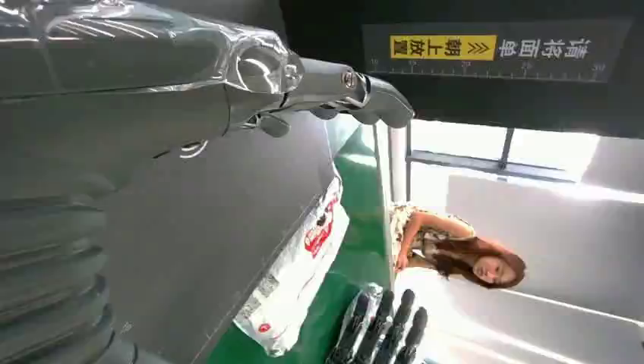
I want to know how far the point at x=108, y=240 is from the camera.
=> 0.226 m
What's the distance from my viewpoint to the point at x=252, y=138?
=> 0.350 m
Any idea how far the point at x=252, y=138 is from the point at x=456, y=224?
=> 1.661 m
